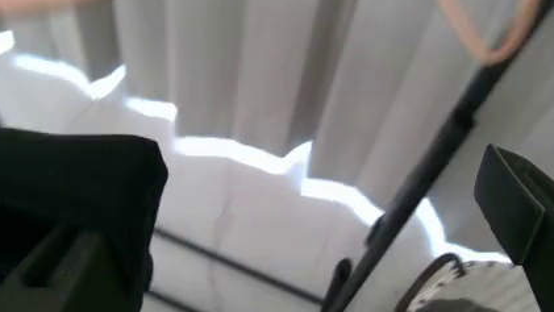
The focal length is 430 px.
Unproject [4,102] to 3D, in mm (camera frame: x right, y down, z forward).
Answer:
(-794, -157, 1255)

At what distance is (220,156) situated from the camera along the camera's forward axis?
125.3 cm

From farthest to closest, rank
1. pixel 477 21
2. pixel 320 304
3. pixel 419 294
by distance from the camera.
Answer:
pixel 320 304 → pixel 477 21 → pixel 419 294

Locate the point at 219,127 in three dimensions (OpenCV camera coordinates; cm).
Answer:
(-17.1, -8.6, 126.9)

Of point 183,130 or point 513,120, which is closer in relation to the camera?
point 513,120

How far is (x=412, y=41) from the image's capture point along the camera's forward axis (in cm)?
85.8

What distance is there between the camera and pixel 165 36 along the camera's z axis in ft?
3.619

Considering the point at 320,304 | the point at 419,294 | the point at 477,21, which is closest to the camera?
the point at 419,294

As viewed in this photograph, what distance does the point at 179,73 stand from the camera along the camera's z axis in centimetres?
117.3

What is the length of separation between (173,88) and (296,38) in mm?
452

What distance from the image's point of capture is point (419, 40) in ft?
2.791

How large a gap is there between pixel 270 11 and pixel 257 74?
7.23 inches

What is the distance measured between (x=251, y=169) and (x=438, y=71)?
58.5 cm

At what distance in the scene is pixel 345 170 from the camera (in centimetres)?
119.6

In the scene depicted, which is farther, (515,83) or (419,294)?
(515,83)

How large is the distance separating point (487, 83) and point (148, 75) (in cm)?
104.4

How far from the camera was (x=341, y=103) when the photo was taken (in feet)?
3.387

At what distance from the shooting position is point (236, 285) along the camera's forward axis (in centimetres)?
103.5

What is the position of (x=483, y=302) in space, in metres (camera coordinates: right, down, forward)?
(0.370, 0.262, 0.742)

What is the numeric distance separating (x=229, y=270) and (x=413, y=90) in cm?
61.1

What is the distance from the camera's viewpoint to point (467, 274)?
2.119ft

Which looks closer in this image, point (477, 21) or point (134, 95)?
point (477, 21)

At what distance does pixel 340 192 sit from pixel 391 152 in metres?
0.220
